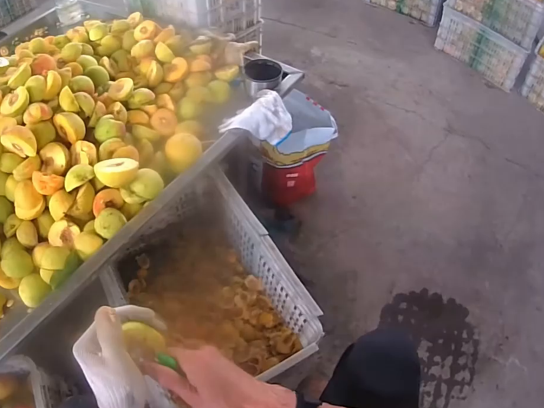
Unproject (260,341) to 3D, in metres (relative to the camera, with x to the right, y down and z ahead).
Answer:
(-0.017, 0.333, 0.835)

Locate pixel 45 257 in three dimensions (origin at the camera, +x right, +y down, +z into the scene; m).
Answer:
(-0.365, 0.098, 0.507)

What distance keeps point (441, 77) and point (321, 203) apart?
1.232 metres

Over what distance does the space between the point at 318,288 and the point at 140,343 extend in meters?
0.829

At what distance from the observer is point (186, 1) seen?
3.464 ft

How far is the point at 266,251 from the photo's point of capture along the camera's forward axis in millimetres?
821

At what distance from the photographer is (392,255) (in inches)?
44.96

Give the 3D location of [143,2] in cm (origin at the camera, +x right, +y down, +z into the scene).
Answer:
(-50.6, -82.5, 124.7)

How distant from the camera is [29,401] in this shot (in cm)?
52.3

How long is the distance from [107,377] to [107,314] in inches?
2.74

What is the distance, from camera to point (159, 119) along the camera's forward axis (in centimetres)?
76.1

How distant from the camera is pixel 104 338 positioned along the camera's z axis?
31.0cm

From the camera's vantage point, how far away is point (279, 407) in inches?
14.06

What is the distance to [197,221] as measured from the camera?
1.121 m

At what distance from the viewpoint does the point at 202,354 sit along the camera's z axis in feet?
1.234
